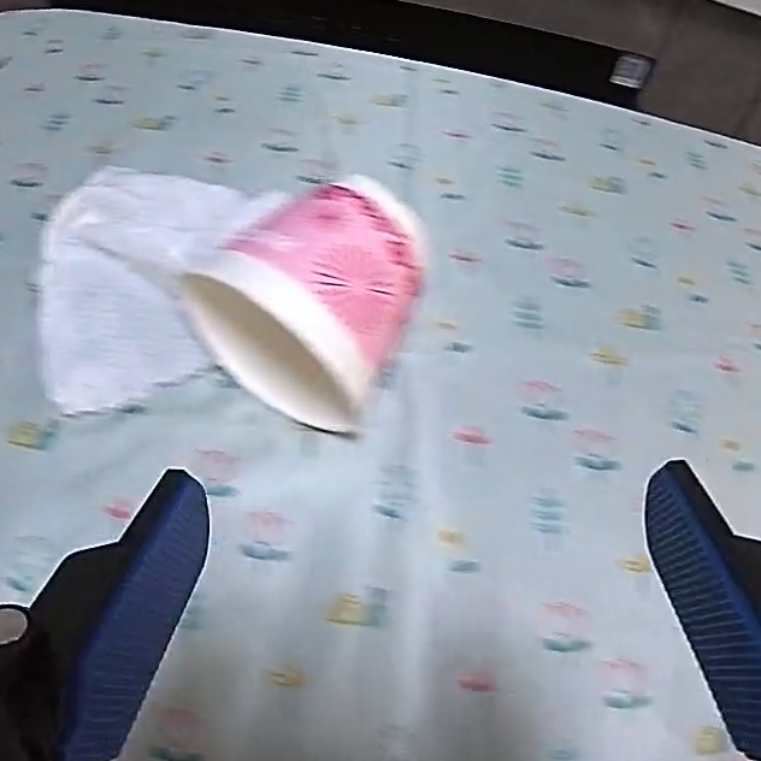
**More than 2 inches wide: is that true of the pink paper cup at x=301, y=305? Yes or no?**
Yes.

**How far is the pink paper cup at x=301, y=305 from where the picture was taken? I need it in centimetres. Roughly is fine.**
Looks like 25 centimetres.

